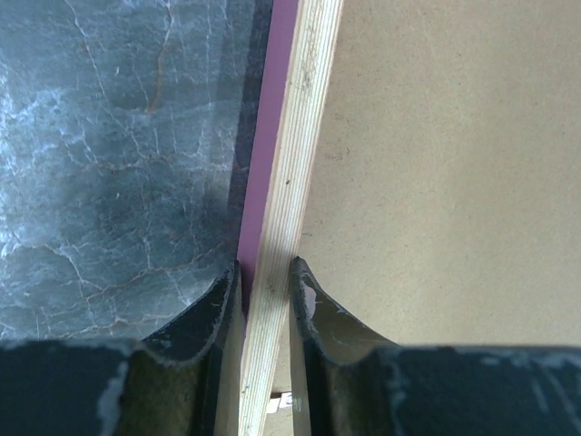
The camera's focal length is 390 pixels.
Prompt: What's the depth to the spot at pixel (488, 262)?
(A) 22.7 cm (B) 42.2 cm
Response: A

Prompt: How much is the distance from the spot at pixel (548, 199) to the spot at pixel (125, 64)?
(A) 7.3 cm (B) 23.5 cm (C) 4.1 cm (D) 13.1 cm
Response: B

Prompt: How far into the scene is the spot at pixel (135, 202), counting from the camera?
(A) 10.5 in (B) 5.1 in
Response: B

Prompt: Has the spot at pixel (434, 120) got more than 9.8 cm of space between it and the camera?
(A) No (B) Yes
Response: B

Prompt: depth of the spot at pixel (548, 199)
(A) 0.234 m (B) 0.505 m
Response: A

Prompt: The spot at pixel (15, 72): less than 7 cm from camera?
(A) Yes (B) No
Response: B

